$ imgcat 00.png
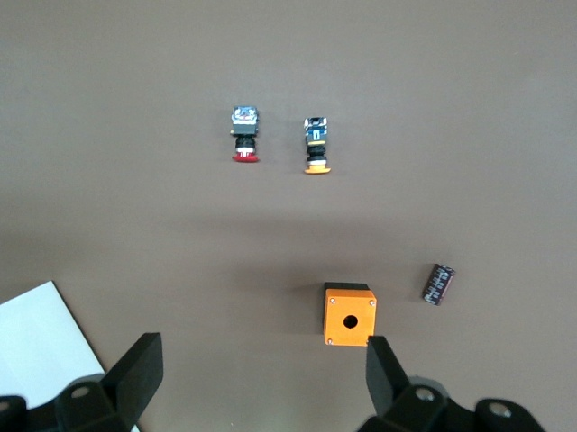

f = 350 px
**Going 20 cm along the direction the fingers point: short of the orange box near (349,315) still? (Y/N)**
Y

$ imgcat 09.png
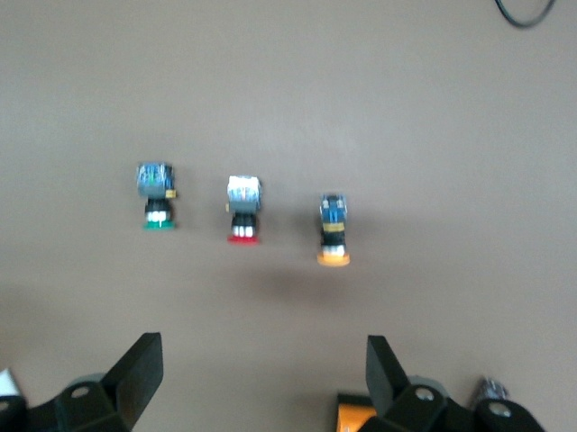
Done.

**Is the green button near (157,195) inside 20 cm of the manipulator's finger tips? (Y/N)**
N

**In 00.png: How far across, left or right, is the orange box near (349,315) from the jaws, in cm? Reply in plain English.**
To be in line with the orange box near (349,315), the fingertips should slide 10.3 cm right.

